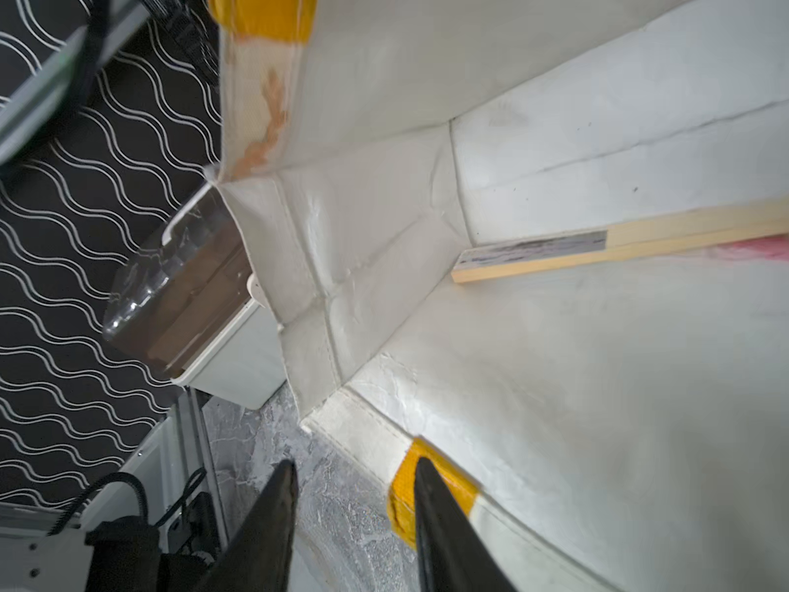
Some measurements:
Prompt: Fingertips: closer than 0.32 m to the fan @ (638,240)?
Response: Yes.

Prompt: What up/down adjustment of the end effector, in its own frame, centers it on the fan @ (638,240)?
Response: 0.022 m up.

